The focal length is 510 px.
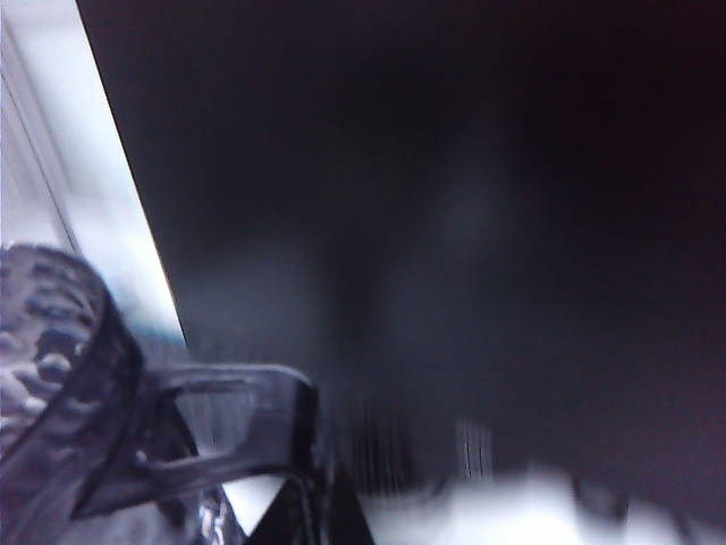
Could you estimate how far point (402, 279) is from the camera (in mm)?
292

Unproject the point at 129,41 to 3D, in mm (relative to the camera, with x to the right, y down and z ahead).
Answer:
(-147, -140, 317)

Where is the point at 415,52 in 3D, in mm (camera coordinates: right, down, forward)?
(20, -94, 224)

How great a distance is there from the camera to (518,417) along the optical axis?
0.965 ft

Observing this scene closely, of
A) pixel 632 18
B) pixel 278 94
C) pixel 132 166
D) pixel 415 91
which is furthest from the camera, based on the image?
pixel 132 166

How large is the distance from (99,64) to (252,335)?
21.7cm

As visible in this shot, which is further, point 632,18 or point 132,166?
point 132,166

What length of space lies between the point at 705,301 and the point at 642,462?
101mm

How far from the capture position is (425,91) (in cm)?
23.0

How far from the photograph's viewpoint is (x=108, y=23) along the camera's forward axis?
1.049ft

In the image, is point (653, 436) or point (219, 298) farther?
point (219, 298)

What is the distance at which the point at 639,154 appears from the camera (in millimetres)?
197

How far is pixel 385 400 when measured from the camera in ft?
1.165

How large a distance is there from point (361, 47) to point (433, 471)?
280mm

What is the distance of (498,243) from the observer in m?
0.247

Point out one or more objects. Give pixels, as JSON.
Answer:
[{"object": "black cup", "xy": [58, 386]}]

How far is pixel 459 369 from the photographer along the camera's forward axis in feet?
0.989

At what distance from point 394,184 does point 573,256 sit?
0.093 meters
